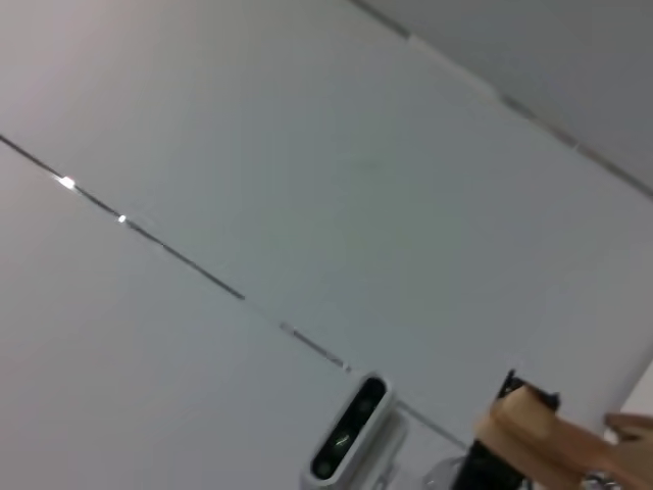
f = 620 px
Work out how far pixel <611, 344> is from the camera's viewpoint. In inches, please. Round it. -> About 32in.
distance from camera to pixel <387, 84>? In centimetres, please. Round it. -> About 81cm.
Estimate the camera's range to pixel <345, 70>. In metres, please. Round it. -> About 0.81m.
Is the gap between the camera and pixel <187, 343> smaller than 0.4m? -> No.
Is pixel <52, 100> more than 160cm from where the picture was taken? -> No.
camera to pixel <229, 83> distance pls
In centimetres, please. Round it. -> About 81cm.
